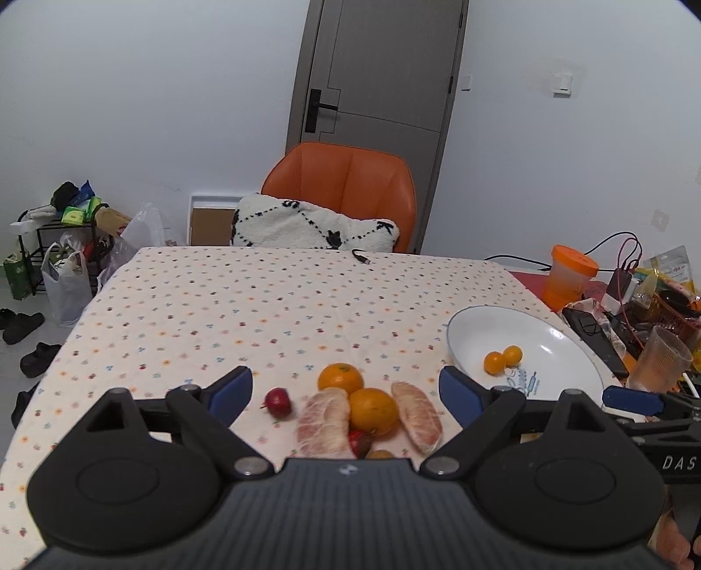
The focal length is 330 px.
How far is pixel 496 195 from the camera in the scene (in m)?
1.32

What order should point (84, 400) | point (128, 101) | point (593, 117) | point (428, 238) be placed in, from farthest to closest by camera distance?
1. point (428, 238)
2. point (128, 101)
3. point (593, 117)
4. point (84, 400)

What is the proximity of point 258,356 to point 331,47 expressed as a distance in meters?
1.66

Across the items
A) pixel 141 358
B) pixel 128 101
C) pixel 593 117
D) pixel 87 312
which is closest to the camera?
pixel 141 358

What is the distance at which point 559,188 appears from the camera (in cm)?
97.0

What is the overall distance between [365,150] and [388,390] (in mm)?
894

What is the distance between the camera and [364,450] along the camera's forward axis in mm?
221

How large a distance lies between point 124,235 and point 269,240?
3.303 feet

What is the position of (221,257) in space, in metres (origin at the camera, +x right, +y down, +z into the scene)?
(-0.203, -0.057, 0.494)

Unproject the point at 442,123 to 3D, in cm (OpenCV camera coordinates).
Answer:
(53.9, -97.8, 165.2)

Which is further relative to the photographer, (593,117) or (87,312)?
(593,117)

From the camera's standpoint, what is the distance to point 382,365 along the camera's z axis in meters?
0.33

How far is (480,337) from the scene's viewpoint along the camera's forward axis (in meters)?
0.38

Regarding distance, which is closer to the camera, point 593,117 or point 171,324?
point 171,324

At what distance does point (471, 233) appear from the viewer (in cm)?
152.0

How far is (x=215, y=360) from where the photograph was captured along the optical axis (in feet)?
0.98

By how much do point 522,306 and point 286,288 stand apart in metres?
0.39

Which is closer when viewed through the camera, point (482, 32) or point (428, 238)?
point (482, 32)

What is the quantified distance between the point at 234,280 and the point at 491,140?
55.13 inches

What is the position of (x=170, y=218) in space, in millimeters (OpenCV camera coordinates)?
(-980, -410, 1567)

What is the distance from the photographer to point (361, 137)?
1.61 m

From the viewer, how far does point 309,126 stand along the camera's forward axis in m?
1.53

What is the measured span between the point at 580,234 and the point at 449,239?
0.85 m
